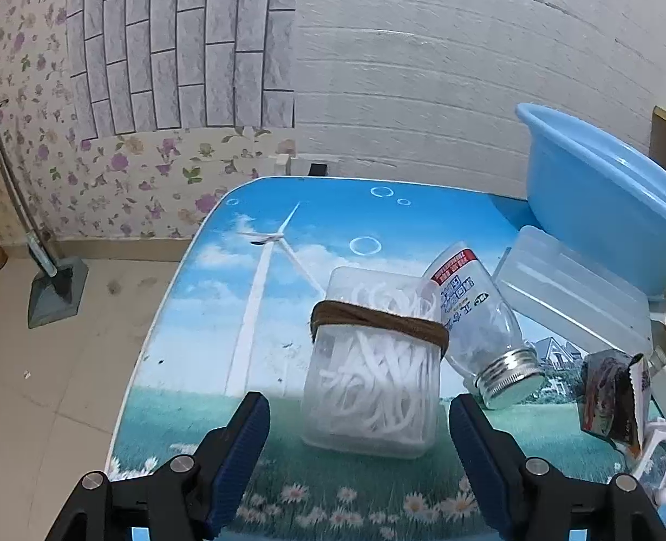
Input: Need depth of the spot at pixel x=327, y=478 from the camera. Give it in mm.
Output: 112
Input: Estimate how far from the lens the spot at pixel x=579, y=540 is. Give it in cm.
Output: 7.7
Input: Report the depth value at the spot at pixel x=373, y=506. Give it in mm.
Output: 103
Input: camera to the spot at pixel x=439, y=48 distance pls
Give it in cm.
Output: 54.8
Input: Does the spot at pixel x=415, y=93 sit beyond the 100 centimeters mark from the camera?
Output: No.
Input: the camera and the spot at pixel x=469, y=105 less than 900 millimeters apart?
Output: Yes.
